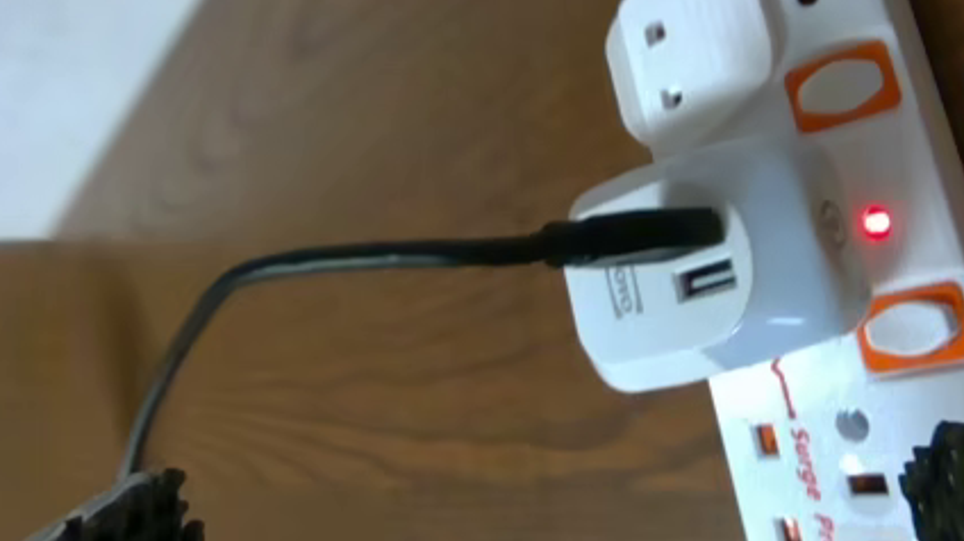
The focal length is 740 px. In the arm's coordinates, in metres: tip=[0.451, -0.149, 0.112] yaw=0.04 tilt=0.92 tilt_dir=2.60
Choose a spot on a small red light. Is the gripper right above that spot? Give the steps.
Small red light: at (876, 214)
Spot straight below the gripper: (851, 410)
Gap right in the image ≈ 0.006 m
Gap up in the image ≈ 0.042 m
Image right, in the arm's axes = (cos(yaw), sin(yaw)) = (cos(0.04), sin(0.04)) = (0.999, 0.040)
Image up, in the arm's axes = (-sin(yaw), cos(yaw)) = (-0.040, 0.999)
Move = gap right · image right + gap up · image up = 0.006 · (0.999, 0.040) + 0.042 · (-0.040, 0.999) = (0.004, 0.042) m
Goal = tip + move = (0.451, -0.149) + (0.004, 0.042) = (0.455, -0.107) m
Distance to move = √(0.004² + 0.042²) = 0.042 m
Lined up (within 0.02 m)? 0.042 ≥ 0.02, so no
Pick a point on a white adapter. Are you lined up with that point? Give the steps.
White adapter: at (690, 317)
Spot straight below the gripper: (851, 410)
Gap right in the image ≈ -0.018 m
Gap up in the image ≈ 0.021 m
Image right, in the arm's axes = (cos(yaw), sin(yaw)) = (cos(0.04), sin(0.04)) = (0.999, 0.040)
Image up, in the arm's axes = (-sin(yaw), cos(yaw)) = (-0.040, 0.999)
Move = gap right · image right + gap up · image up = -0.018 · (0.999, 0.040) + 0.021 · (-0.040, 0.999) = (-0.019, 0.020) m
Goal = tip + move = (0.451, -0.149) + (-0.019, 0.020) = (0.432, -0.129) m
Distance to move = √((-0.019)² + 0.020²) = 0.028 m
Lined up (within 0.02 m)? 0.028 ≥ 0.02, so no
